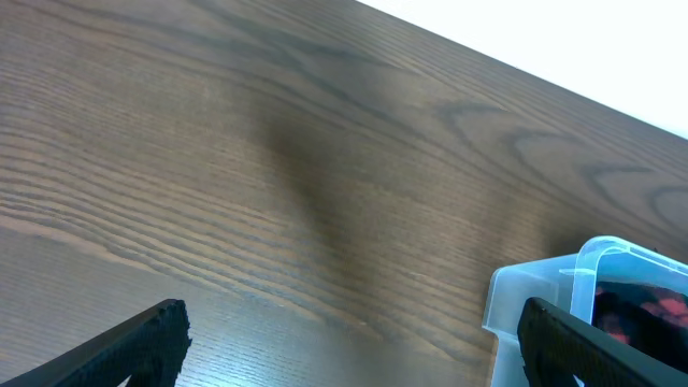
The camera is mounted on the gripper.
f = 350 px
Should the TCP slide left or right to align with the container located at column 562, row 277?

right

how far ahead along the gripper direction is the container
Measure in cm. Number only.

13.9

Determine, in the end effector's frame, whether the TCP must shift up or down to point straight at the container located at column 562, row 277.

down

